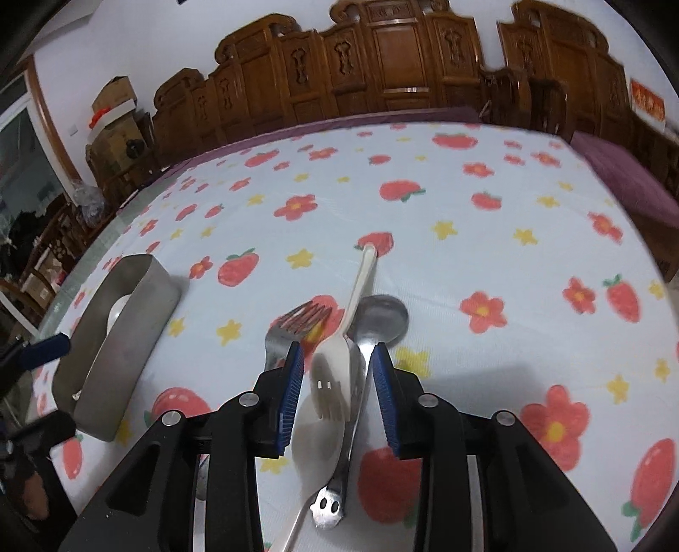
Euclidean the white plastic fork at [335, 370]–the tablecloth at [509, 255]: 17.2 centimeters
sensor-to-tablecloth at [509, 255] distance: 18.6 centimeters
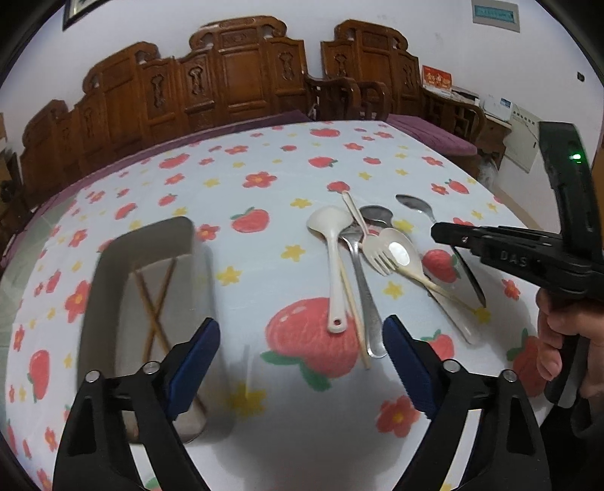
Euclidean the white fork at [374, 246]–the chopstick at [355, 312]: 7.3 centimeters
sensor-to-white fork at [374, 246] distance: 22.9 centimeters
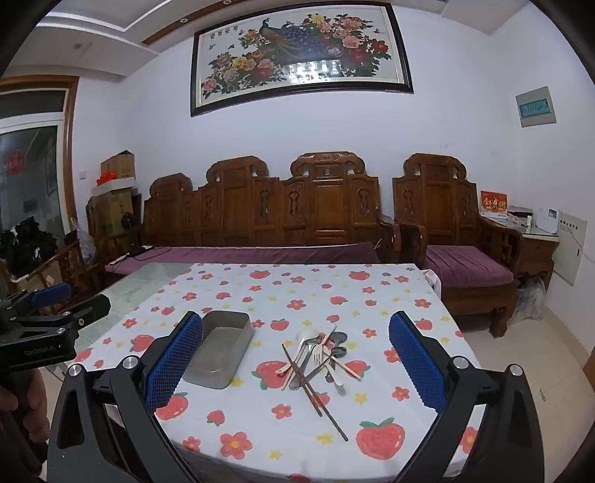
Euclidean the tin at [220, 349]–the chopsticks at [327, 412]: 29.1 centimeters
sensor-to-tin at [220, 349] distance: 48.7 centimeters
